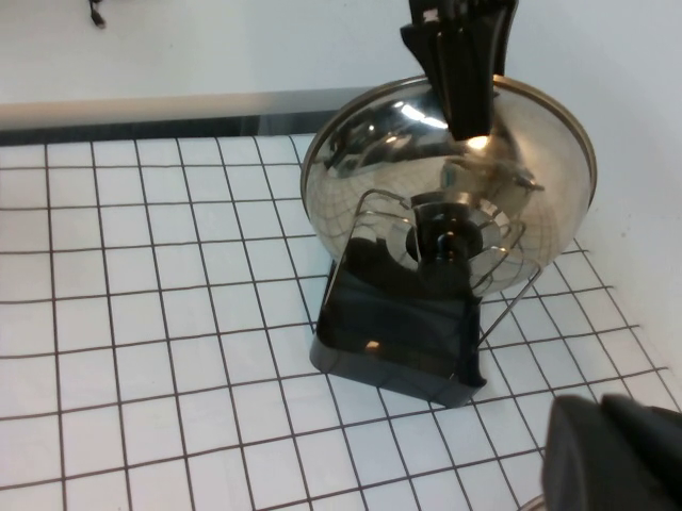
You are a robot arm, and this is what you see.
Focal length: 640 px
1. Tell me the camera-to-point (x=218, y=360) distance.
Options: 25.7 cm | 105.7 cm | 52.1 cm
52.1 cm
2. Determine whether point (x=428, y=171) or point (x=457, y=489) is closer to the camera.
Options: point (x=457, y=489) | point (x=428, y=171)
point (x=428, y=171)
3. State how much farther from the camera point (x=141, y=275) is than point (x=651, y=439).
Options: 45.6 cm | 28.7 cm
45.6 cm
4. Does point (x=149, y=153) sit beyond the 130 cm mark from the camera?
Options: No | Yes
No
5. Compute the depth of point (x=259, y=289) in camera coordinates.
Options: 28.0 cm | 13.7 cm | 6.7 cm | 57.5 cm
57.5 cm
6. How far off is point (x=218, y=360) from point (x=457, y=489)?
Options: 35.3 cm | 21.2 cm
21.2 cm
